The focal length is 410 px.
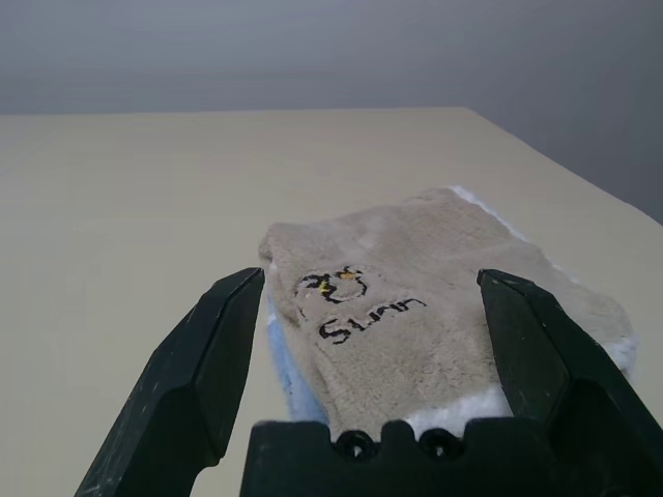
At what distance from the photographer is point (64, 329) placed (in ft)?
0.902

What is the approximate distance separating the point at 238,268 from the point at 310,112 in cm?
70.5

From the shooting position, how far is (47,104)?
911 millimetres

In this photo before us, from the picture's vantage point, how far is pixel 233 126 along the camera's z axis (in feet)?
2.770

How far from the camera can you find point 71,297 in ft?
1.015

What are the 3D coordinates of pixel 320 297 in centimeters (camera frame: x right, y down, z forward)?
(-0.2, 1.9, 16.8)

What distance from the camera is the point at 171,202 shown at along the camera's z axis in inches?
18.84

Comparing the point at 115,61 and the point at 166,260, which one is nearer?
the point at 166,260

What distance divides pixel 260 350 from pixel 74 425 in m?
0.104

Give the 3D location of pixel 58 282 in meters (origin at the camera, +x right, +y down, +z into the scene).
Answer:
(-0.217, 0.026, 0.330)

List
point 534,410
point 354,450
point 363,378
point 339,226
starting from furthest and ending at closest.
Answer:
point 339,226 > point 363,378 > point 534,410 > point 354,450

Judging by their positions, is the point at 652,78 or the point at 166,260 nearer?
the point at 166,260

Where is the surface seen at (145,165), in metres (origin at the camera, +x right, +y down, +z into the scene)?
(-0.270, -0.129, 0.610)

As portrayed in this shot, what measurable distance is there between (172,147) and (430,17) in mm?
600

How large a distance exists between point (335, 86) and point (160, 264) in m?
0.709

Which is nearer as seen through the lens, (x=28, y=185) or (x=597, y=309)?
(x=597, y=309)

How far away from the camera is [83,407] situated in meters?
0.217

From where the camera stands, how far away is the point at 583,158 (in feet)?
3.709

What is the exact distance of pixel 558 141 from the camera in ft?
3.516

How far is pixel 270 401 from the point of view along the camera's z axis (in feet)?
0.722

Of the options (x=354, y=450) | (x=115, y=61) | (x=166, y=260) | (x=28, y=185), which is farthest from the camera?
(x=115, y=61)

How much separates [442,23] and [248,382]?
0.893 metres

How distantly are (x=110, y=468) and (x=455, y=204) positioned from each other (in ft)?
0.719
